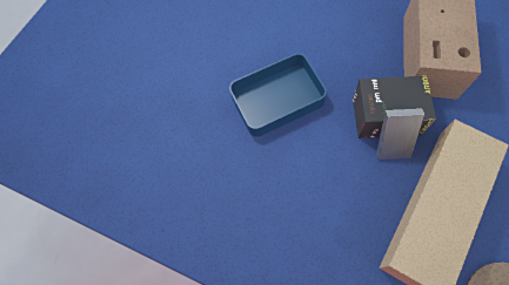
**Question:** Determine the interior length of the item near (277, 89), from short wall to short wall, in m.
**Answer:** 0.10

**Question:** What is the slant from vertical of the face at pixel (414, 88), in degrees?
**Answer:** 90

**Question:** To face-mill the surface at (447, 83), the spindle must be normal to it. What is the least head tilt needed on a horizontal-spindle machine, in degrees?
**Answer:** 0

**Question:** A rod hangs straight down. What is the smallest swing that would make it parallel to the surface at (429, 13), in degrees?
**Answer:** 90

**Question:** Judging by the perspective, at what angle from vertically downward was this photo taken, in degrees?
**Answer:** 21

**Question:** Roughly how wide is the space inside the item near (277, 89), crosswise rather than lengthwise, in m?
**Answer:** 0.07

